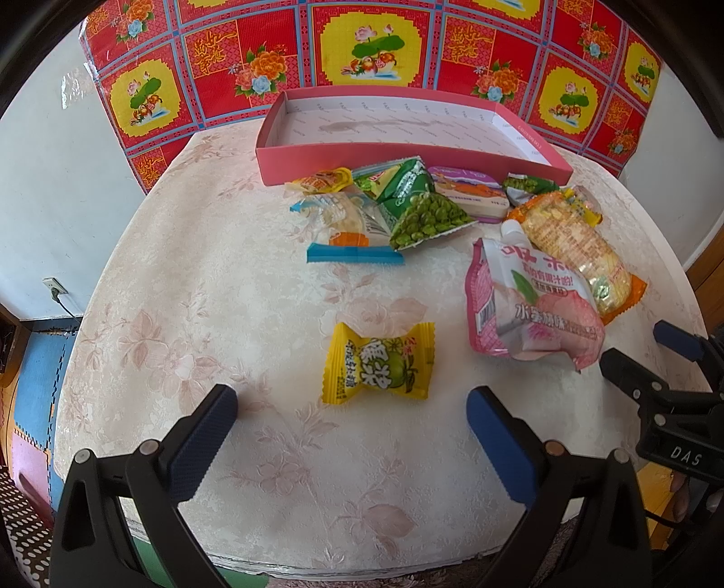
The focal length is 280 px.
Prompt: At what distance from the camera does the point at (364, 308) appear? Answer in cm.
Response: about 13.6 centimeters

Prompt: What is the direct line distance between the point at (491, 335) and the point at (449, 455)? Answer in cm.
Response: about 5.4 centimeters

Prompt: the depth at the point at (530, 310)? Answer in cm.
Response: about 9.6 centimeters

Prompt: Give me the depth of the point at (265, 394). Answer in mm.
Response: about 115 millimeters

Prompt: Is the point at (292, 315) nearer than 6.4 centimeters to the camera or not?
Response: no

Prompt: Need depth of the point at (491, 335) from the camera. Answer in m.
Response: about 0.105 meters

